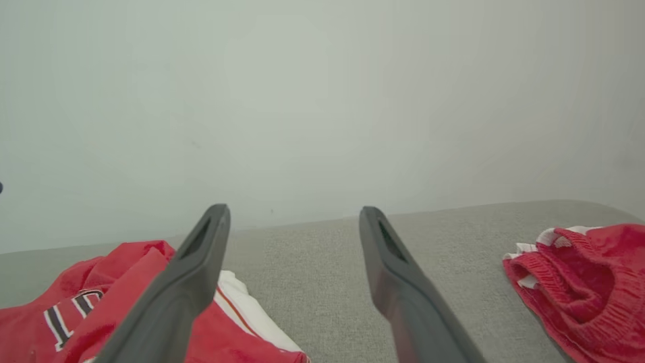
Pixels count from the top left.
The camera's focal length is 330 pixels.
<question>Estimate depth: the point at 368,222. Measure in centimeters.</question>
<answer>About 10.0 centimeters.</answer>
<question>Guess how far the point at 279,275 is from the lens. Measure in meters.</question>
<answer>About 0.339 meters.</answer>
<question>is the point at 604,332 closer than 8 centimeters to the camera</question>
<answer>No.</answer>
